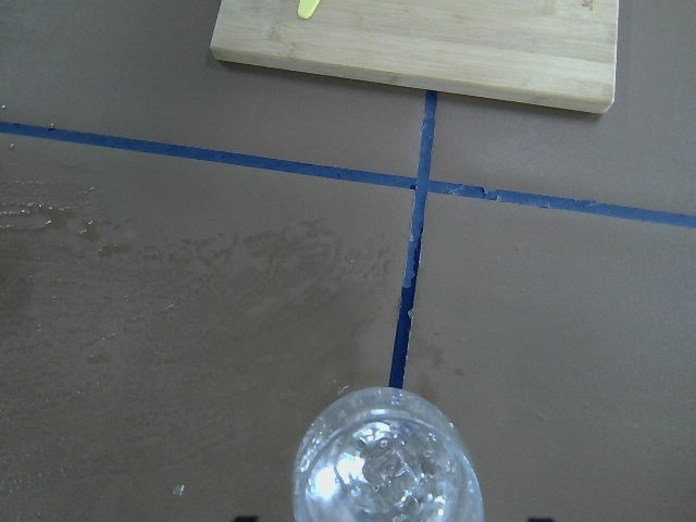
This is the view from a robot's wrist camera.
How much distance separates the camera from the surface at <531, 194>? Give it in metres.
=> ~0.401 m
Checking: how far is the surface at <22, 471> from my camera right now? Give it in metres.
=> ~0.360 m
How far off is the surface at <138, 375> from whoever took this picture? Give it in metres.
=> ~0.373 m
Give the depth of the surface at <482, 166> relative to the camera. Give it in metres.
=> ~0.406 m
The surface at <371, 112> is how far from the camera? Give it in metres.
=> ~0.418 m
